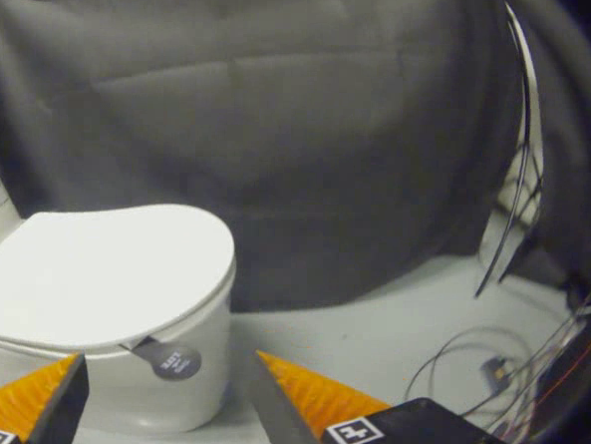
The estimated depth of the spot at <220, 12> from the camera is 395 mm.
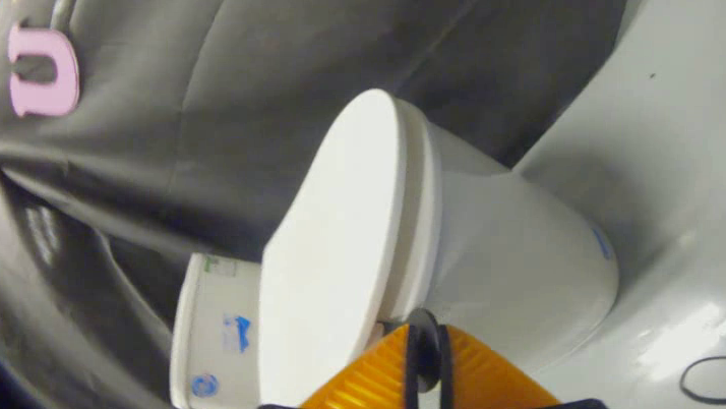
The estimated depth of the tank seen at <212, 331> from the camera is 381 mm.
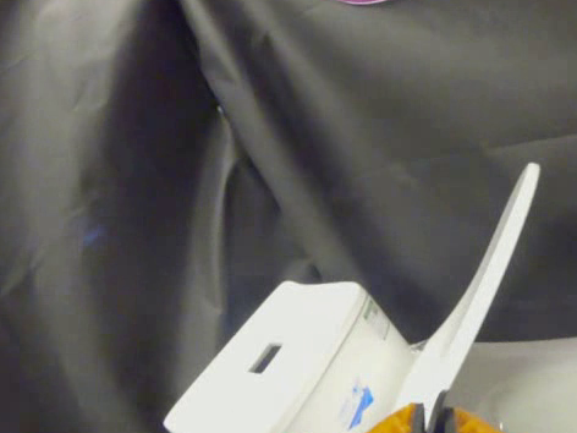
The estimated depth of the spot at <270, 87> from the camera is 635 mm.
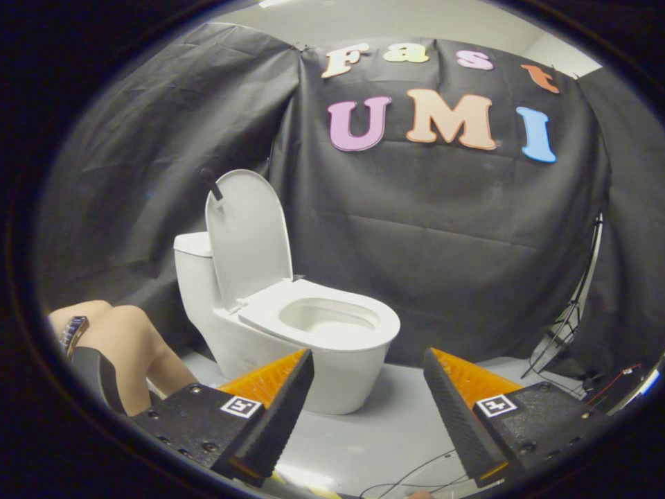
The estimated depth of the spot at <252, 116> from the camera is 690 mm.
